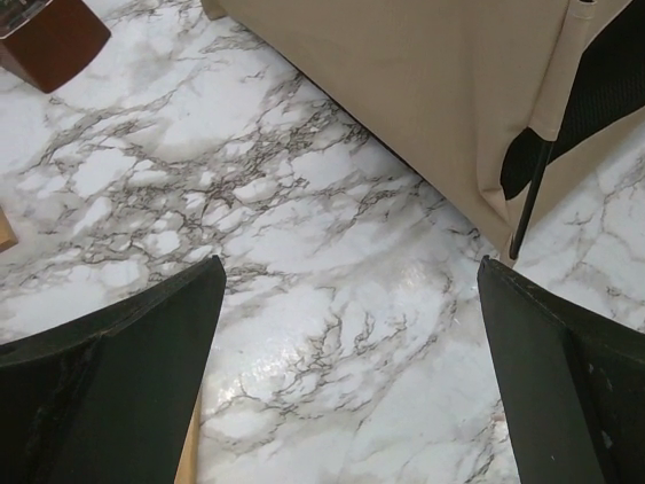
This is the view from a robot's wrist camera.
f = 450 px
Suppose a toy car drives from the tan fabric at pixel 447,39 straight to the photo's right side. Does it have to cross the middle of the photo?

No.

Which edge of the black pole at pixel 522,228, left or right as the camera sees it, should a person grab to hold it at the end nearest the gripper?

Left.

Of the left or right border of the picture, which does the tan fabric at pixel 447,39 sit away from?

Left.

